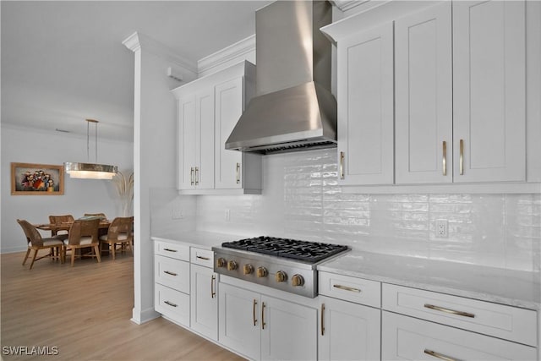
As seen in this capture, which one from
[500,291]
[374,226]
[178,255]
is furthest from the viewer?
[178,255]

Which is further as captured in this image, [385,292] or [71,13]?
[71,13]

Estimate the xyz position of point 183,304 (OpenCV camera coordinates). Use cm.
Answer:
(-81, 116, 268)

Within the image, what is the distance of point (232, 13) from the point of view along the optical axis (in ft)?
8.19

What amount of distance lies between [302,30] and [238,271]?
74.8 inches

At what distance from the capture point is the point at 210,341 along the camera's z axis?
252cm

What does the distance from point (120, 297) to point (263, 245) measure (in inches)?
98.3

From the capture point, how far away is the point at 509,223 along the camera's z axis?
1.69m

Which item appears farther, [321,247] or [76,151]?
[76,151]

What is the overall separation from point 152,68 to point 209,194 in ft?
4.83

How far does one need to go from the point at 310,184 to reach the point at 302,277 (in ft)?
3.02

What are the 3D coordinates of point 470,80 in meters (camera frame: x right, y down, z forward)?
(1.09, -0.54, 1.57)

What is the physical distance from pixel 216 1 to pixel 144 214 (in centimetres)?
208

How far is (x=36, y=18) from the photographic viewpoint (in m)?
2.56

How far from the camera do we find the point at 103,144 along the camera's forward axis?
7820mm

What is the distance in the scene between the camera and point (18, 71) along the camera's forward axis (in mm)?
3654

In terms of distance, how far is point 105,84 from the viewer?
4133 mm

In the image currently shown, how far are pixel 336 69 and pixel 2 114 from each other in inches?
256

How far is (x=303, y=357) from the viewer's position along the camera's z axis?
72.9 inches

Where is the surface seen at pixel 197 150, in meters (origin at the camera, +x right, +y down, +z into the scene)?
(-0.76, -0.31, 3.00)

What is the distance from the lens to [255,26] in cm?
257

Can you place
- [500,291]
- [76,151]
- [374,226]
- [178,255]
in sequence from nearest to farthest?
[500,291] < [374,226] < [178,255] < [76,151]

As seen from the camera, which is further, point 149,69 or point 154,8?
point 149,69
